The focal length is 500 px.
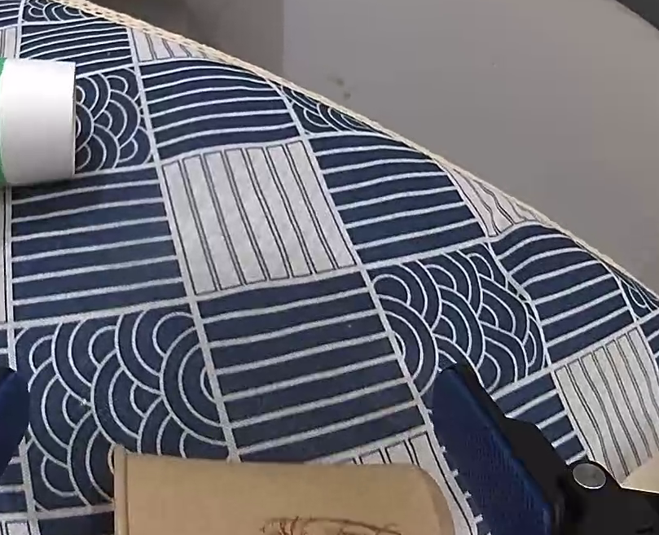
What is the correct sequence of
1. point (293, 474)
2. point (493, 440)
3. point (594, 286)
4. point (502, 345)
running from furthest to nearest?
point (594, 286) > point (502, 345) > point (293, 474) > point (493, 440)

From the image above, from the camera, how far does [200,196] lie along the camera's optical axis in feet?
0.71

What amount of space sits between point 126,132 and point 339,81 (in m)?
0.78

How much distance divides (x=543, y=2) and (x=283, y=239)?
66.7 centimetres

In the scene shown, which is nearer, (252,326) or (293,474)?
(293,474)

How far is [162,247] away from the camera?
20.0cm

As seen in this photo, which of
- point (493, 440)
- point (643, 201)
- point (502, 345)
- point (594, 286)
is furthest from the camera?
point (643, 201)

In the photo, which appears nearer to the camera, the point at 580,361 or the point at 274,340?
the point at 274,340

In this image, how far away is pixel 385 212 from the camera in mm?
239

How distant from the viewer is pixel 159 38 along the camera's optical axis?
10.82 inches

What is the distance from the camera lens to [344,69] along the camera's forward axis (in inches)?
35.72

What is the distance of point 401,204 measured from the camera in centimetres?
24.4

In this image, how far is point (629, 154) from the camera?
2.406 ft

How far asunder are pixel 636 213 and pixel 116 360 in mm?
915

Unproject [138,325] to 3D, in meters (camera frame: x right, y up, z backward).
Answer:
(-0.072, -0.023, -0.179)

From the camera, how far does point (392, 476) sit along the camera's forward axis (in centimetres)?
12.8

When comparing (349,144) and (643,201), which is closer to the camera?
(349,144)

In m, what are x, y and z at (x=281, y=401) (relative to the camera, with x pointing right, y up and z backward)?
(-0.016, -0.049, -0.179)

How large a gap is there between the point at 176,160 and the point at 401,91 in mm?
743

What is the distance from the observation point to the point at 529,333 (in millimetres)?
221

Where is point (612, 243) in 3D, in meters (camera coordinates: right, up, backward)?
(0.561, 0.035, -0.868)

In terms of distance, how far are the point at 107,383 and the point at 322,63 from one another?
874mm

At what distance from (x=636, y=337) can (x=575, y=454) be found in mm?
84
